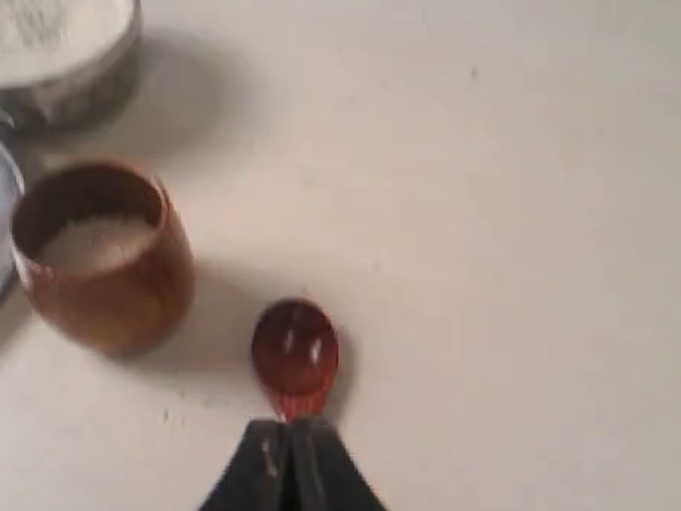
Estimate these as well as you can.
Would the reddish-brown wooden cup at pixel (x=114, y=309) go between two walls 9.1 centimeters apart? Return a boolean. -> true
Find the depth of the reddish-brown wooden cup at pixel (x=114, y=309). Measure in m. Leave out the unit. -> 0.309
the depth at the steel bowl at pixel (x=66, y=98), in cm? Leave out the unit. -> 40.0
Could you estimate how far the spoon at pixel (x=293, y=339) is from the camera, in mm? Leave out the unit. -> 343
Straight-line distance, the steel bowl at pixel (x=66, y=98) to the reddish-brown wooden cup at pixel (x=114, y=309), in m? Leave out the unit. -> 0.151
